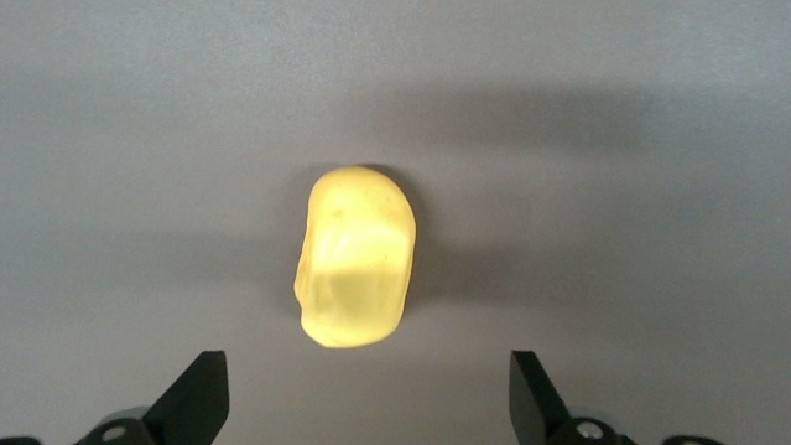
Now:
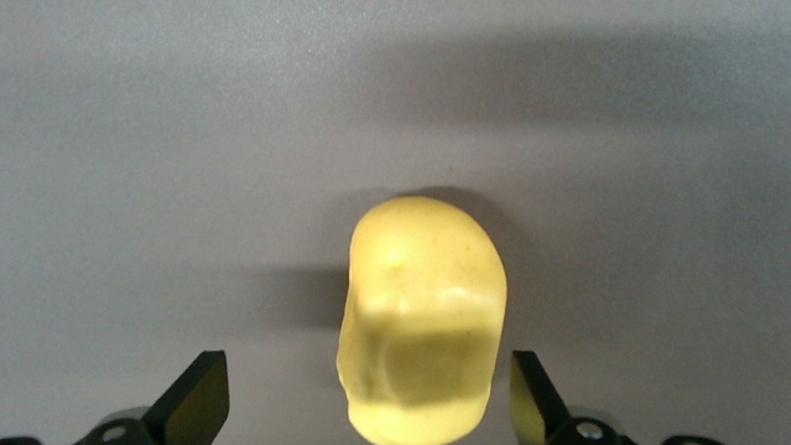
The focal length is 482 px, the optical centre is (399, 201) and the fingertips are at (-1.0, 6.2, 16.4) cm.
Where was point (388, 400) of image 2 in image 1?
[332, 308]
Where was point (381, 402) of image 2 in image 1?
[327, 309]
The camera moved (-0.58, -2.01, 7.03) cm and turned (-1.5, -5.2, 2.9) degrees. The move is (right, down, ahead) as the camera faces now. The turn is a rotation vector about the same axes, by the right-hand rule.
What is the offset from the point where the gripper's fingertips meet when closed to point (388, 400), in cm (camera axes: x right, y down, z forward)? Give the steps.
Same point in image 1: (332, 308)
Lens distortion: small
Without the rotation = (332, 308) rotated by (1.5, 5.2, -2.9) degrees = (381, 296)
Disparity in y = 296 - 400 = -104 px
Pixels from centre = 296 - 201 = 95 px
Depth = (focal length * move down - pixels from centre * move ahead) / disparity = (482 * (-2.01) - 95 * 7.03) / (-104) = (-968.82 - 667.85) / (-104) = -1636.67 / (-104) = 15.7 cm
Right of the camera = (x - centre x) * depth / focal length = (388 - 399) * 15.7 / 482 = -0.4 cm
Down from the camera = (y - centre y) * depth / focal length = (400 - 201) * 15.7 / 482 = 6.5 cm
Offset = (right, down, depth) - fingertips = (-0.4, 6.5, 15.7) - (-1.0, 6.2, 16.4) = (0.6, 0.3, -0.7) cm
Between the fingers? yes
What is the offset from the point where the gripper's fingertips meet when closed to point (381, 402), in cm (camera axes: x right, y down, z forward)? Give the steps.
Same point in image 1: (327, 309)
Lens distortion: small
Without the rotation = (327, 309) rotated by (1.5, 5.2, -2.9) degrees = (377, 297)
Disparity in y = 297 - 402 = -105 px
Pixels from centre = 297 - 201 = 96 px
Depth = (focal length * move down - pixels from centre * move ahead) / disparity = (482 * (-2.01) - 96 * 7.03) / (-105) = (-968.82 - 674.88) / (-105) = -1643.7 / (-105) = 15.7 cm
Right of the camera = (x - centre x) * depth / focal length = (381 - 399) * 15.7 / 482 = -0.6 cm
Down from the camera = (y - centre y) * depth / focal length = (402 - 201) * 15.7 / 482 = 6.5 cm
Offset = (right, down, depth) - fingertips = (-0.6, 6.5, 15.7) - (-1.0, 6.2, 16.4) = (0.4, 0.3, -0.7) cm
Between the fingers? yes
